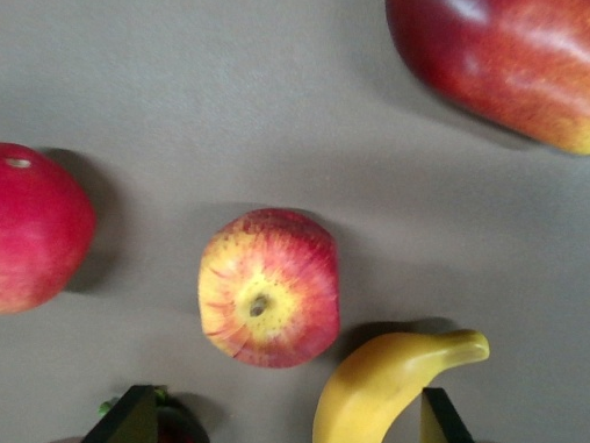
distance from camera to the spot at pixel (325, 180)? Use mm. 238 millimeters.
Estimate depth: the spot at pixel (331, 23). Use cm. 22 centimeters.
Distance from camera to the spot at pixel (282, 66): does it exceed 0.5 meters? No.
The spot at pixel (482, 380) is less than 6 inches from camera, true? No.
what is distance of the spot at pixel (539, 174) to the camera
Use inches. 9 inches.
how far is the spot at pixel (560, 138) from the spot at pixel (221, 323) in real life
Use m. 0.17 meters.
